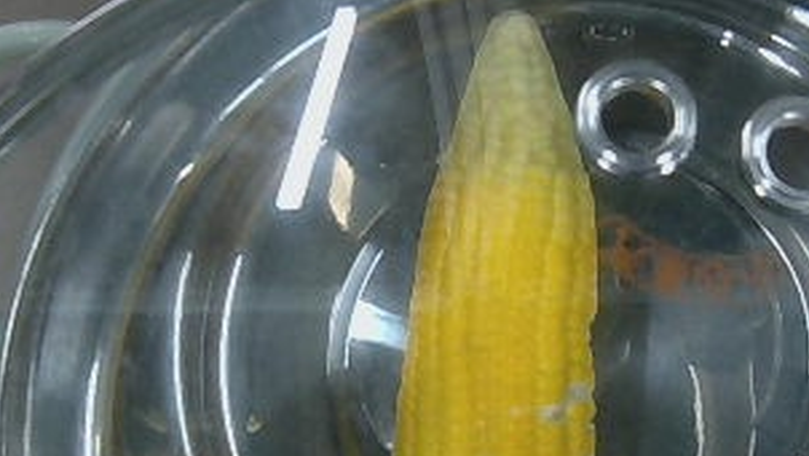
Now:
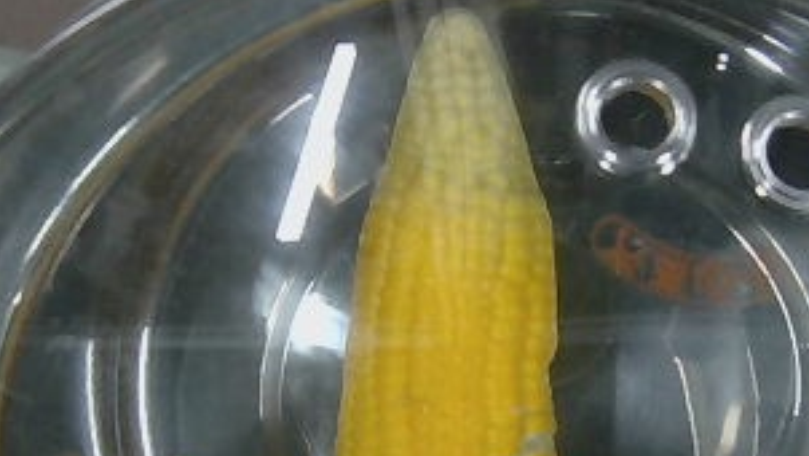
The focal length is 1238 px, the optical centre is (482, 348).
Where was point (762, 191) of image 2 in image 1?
moved
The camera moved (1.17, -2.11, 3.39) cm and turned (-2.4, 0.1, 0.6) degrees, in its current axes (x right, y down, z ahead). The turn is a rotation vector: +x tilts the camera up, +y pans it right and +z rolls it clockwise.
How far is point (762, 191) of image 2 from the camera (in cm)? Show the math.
Same point in image 1: it moved, so can't triangulate
Estimated depth ≈ 26.0 cm
